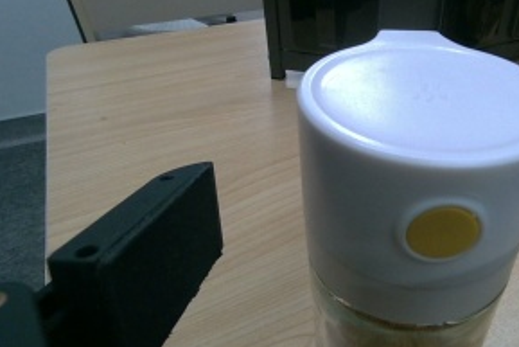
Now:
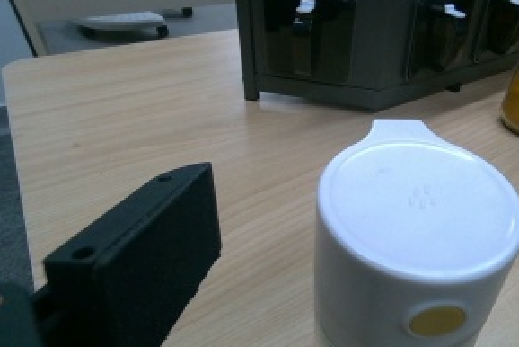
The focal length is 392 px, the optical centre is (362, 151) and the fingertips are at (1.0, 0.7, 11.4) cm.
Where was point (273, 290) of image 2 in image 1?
[282, 258]
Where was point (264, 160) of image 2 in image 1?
[285, 134]
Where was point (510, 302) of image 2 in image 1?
out of view
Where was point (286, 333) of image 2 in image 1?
[289, 303]
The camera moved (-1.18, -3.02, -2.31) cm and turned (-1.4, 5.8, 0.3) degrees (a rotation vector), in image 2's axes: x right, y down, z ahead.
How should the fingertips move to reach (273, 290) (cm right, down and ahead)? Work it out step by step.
In image 1: (282, 258)
Lens distortion: small
With the camera's turn undone = (282, 258) rotated by (1.4, -5.8, -0.3) degrees = (241, 251)
Disparity in y = 251 - 290 = -39 px
Pixels from centre = 251 - 151 = 100 px
Depth = (focal length * move down - pixels from centre * move ahead) / disparity = (392 * (-3.02) - 100 * (-2.31)) / (-39) = (-1183.84 - (-231)) / (-39) = -952.84 / (-39) = 24.4 cm
Right of the camera = (x - centre x) * depth / focal length = (273 - 362) * 24.4 / 392 = -5.5 cm
Down from the camera = (y - centre y) * depth / focal length = (290 - 151) * 24.4 / 392 = 8.7 cm
Offset = (right, down, depth) - fingertips = (-5.5, 8.7, 24.4) - (1.0, 0.7, 11.4) = (-6.5, 8.0, 13.0) cm
Would closing now pinch that exact spot? no
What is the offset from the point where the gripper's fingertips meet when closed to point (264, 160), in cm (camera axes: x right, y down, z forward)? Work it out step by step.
In image 1: (285, 134)
Lens distortion: small
With the camera's turn undone = (285, 134) rotated by (1.4, -5.8, -0.3) degrees = (243, 124)
Disparity in y = 124 - 160 = -36 px
Pixels from centre = 124 - 151 = -27 px
Depth = (focal length * move down - pixels from centre * move ahead) / disparity = (392 * (-3.02) - (-27) * (-2.31)) / (-36) = (-1183.84 - 62.37) / (-36) = -1246.21 / (-36) = 34.6 cm
Right of the camera = (x - centre x) * depth / focal length = (264 - 362) * 34.6 / 392 = -8.7 cm
Down from the camera = (y - centre y) * depth / focal length = (160 - 151) * 34.6 / 392 = 0.8 cm
Offset = (right, down, depth) - fingertips = (-8.7, 0.8, 34.6) - (1.0, 0.7, 11.4) = (-9.7, 0.1, 23.2) cm
Would closing now pinch that exact spot? no
